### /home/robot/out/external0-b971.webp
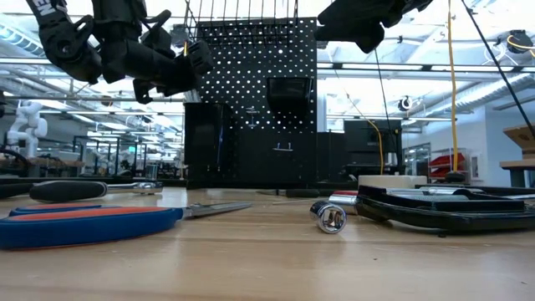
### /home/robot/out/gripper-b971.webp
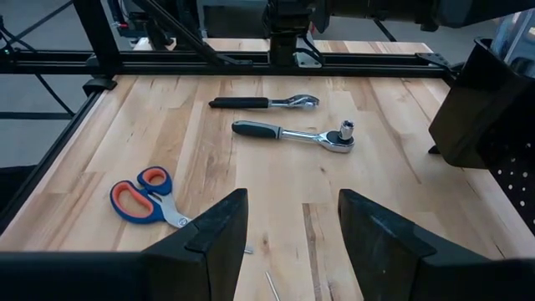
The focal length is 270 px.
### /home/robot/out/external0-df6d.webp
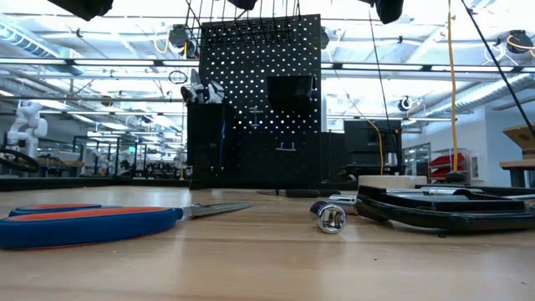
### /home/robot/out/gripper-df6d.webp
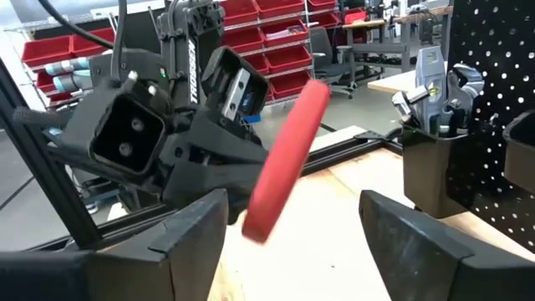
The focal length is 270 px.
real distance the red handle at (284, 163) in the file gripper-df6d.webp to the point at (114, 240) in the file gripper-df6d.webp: 593 mm.
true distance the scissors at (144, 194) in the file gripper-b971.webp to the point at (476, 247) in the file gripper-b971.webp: 421 mm.
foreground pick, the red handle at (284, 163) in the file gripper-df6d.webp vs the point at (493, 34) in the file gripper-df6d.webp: The red handle at (284, 163) in the file gripper-df6d.webp.
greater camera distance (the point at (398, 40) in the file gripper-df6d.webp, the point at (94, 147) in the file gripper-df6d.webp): The point at (398, 40) in the file gripper-df6d.webp.
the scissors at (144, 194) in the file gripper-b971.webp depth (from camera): 353 mm.
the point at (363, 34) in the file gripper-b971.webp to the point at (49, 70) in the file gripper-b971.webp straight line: 2831 mm.
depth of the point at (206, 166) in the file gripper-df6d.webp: 167 mm.
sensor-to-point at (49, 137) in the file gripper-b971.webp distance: 1585 mm.
